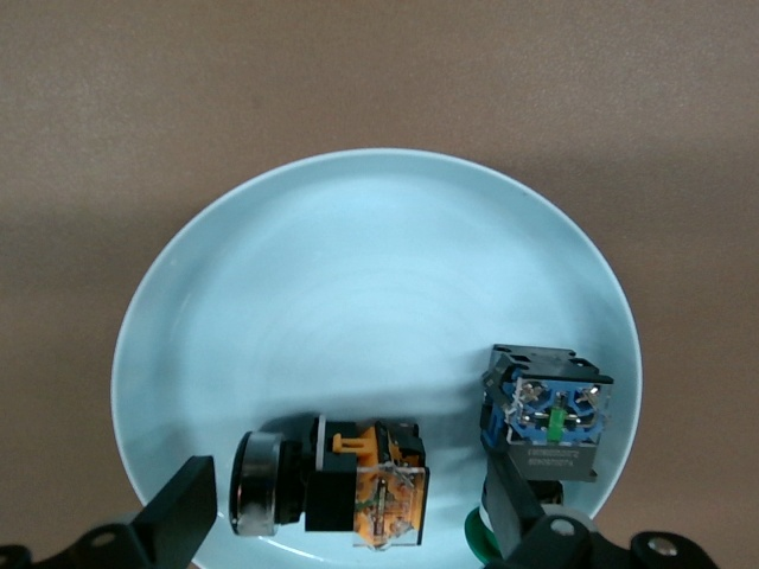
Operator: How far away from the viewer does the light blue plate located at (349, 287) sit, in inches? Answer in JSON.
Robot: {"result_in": 6.6}
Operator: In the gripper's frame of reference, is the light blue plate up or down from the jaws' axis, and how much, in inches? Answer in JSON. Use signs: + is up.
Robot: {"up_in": 2.5}
